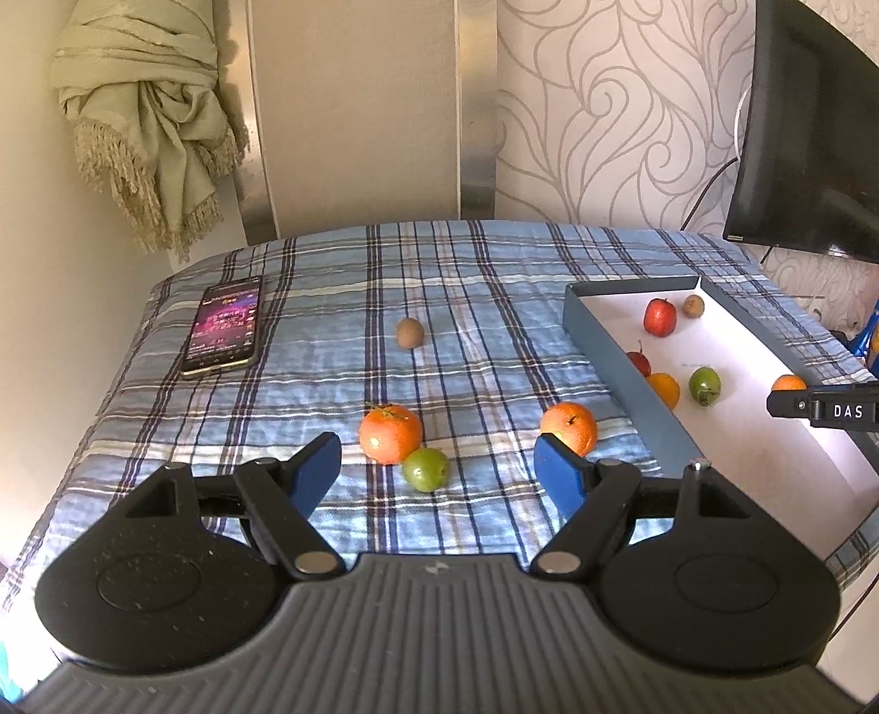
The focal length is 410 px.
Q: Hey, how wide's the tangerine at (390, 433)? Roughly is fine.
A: 4 centimeters, roughly.
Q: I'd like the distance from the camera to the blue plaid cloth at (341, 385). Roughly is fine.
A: Estimated at 31 centimeters.
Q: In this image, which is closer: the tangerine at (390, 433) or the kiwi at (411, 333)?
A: The tangerine sits closer.
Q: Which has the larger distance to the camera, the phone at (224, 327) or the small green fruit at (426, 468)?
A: The phone is further away.
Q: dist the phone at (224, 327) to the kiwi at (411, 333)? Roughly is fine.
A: ~19 centimeters
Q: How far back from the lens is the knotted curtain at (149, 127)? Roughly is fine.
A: Around 35 centimeters.
